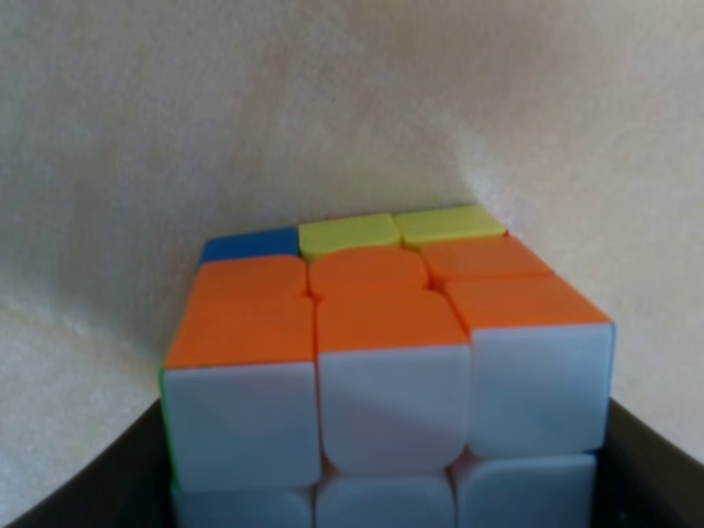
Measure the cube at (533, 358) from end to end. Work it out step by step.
Actual span: about 2.2 cm
Opposite edges: (528, 279), (540, 455)
Apparent span = sqrt((540 - 528)^2 + (455 - 279)^2) = 176 px
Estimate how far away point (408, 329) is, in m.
0.078
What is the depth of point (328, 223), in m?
0.121
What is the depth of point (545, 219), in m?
0.138
